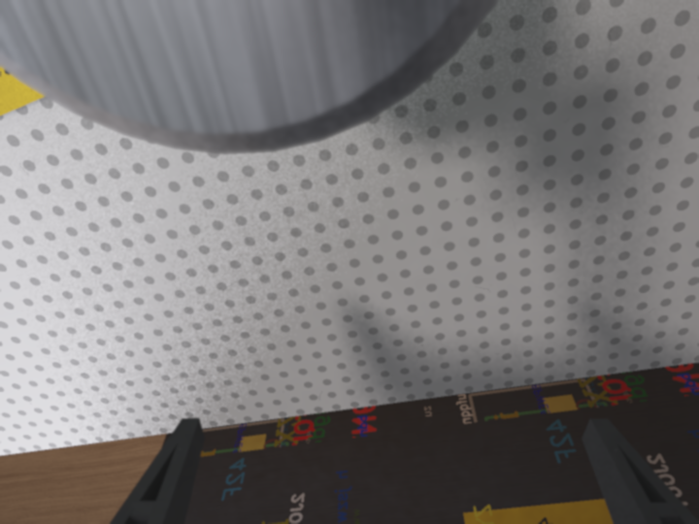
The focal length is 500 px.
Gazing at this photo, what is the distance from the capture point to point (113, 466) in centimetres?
179.0

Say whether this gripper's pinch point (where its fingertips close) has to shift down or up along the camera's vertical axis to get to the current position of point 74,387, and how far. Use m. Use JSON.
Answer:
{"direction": "down", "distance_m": 0.026}

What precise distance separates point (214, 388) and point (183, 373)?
18 millimetres

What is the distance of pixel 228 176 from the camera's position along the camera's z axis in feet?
0.630

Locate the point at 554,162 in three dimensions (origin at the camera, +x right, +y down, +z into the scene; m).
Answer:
(0.076, -0.037, 0.187)

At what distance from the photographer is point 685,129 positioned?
17.9cm

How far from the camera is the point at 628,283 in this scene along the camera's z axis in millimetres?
219

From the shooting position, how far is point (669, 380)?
16.79 inches

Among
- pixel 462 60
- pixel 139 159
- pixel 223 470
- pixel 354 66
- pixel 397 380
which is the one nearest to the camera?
pixel 354 66

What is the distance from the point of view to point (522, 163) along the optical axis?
0.187 m

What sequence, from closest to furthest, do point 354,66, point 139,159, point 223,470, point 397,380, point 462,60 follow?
point 354,66 < point 462,60 < point 139,159 < point 397,380 < point 223,470

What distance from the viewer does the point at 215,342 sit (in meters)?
0.244

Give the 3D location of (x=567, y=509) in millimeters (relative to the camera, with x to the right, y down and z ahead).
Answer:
(157, 179, 362)

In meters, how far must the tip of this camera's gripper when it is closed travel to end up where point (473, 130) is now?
0.110

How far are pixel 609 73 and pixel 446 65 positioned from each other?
5.5 centimetres

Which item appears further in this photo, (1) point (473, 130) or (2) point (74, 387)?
(2) point (74, 387)

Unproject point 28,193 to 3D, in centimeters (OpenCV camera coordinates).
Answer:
(-12.7, -2.7, 19.8)

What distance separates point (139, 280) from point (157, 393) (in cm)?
7.6

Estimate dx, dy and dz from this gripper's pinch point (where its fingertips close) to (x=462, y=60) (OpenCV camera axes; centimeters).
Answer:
(2.7, -10.7, 4.4)

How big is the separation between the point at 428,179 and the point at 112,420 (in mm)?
221

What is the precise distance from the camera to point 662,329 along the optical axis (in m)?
0.234

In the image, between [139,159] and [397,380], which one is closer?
[139,159]

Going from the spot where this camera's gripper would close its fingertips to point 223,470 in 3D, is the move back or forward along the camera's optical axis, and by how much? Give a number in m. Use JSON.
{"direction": "forward", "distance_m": 0.332}

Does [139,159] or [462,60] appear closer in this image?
[462,60]

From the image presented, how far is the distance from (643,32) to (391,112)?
0.083 meters

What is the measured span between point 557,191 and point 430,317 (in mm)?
78

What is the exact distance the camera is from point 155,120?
53mm
